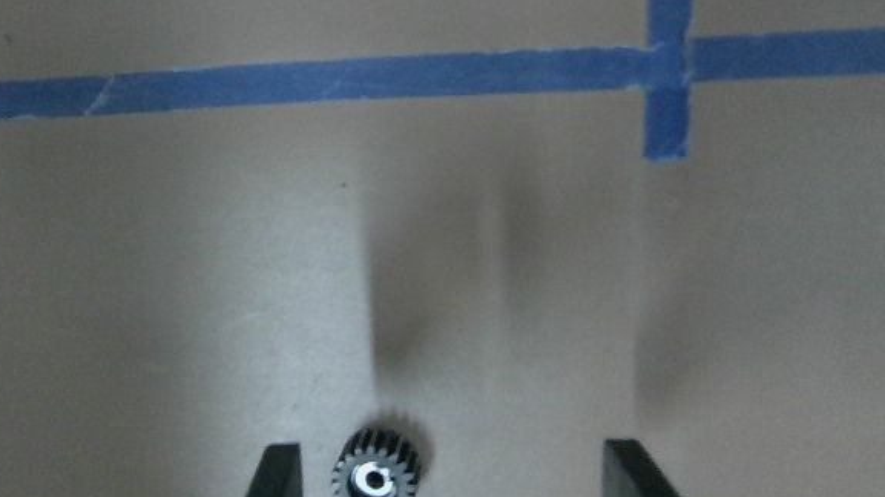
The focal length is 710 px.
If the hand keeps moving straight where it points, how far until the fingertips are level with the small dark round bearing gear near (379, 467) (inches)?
0.8 in

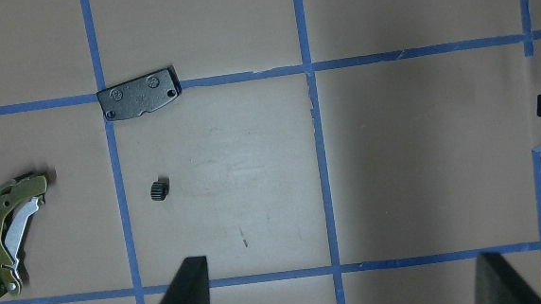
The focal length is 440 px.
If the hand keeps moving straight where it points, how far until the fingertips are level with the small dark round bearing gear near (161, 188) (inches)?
13.1 in

